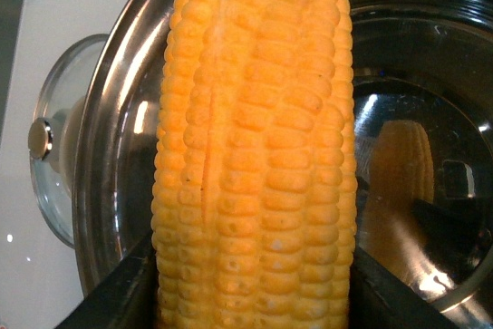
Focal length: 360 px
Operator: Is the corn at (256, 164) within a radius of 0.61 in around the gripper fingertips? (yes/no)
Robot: No
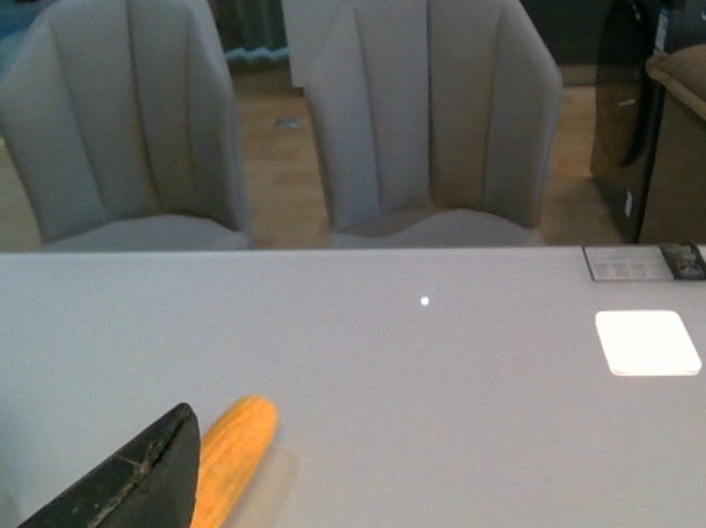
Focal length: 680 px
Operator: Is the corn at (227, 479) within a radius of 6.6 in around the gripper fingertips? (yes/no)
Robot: No
